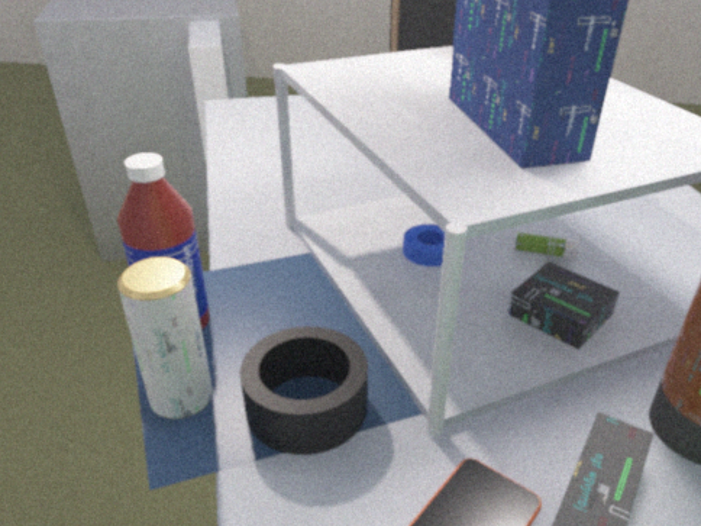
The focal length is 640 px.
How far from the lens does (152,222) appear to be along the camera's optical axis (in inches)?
22.14

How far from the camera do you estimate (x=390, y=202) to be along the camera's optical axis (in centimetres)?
84.3

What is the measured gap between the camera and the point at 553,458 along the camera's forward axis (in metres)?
0.504

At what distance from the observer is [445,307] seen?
449 millimetres

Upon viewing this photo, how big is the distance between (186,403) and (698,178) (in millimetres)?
454

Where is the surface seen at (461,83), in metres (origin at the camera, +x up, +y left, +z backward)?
(0.164, -0.102, -0.586)

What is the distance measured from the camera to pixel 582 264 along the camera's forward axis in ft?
2.361

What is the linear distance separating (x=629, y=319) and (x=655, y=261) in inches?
5.76

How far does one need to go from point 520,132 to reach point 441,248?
9.57 inches

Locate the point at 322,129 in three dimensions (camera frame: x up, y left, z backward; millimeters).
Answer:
(221, 46, -1074)

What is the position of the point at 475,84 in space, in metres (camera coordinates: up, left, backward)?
(0.154, -0.109, -0.556)

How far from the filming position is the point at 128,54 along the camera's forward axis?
78.16 inches

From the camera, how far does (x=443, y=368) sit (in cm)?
48.1

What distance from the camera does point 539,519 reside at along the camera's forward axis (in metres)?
0.458

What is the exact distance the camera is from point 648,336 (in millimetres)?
613
